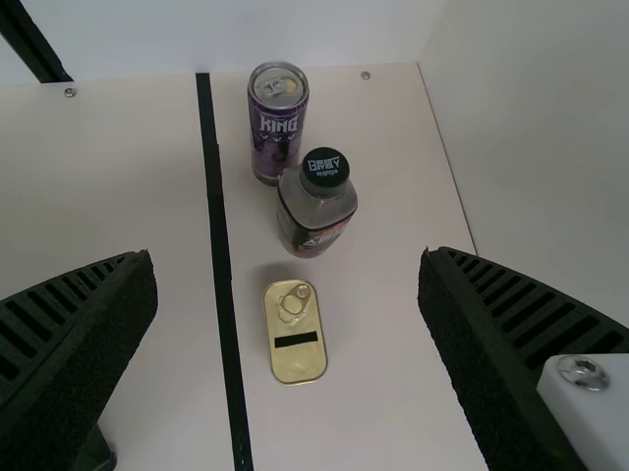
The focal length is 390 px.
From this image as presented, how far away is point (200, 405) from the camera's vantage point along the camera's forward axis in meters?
0.391

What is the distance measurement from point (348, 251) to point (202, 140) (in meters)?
0.232

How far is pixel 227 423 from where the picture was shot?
38.9 centimetres

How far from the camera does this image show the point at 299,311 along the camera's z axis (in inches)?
15.35

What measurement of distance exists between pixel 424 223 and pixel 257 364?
0.264 metres

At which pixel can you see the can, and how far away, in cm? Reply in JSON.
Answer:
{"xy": [276, 133], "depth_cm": 37.5}

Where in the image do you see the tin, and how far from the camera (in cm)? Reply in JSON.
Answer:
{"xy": [294, 342], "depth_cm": 37.9}

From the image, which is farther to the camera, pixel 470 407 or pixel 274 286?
pixel 274 286

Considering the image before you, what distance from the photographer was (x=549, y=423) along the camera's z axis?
2.32 inches

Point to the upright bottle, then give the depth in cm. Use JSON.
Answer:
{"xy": [316, 210], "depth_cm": 33.5}

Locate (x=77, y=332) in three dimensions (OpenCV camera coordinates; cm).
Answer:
(-4.8, 2.0, 7.8)

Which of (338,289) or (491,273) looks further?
(338,289)

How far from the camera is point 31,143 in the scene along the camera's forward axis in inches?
18.26

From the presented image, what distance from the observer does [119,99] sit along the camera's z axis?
1.633 ft

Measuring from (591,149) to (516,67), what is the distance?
12.4 centimetres

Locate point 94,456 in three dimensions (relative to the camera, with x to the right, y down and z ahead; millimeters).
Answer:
(-204, 205, 353)

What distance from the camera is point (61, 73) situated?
0.484m

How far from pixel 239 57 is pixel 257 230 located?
0.238m

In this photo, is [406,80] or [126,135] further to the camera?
[406,80]

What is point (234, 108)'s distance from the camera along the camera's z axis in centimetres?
51.3
